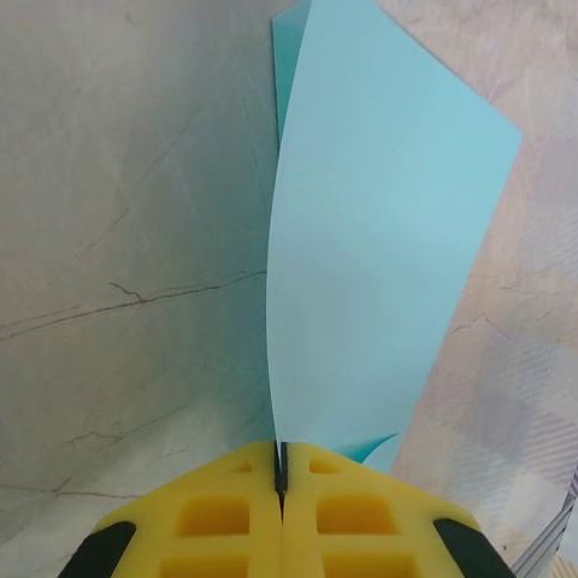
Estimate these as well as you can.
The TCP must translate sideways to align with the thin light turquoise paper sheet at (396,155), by 3 cm to the right.
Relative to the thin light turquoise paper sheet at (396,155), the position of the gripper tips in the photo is lower.
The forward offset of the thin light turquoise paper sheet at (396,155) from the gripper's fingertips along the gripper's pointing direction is 7 cm.
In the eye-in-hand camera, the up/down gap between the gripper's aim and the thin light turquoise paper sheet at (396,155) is 5 cm up.
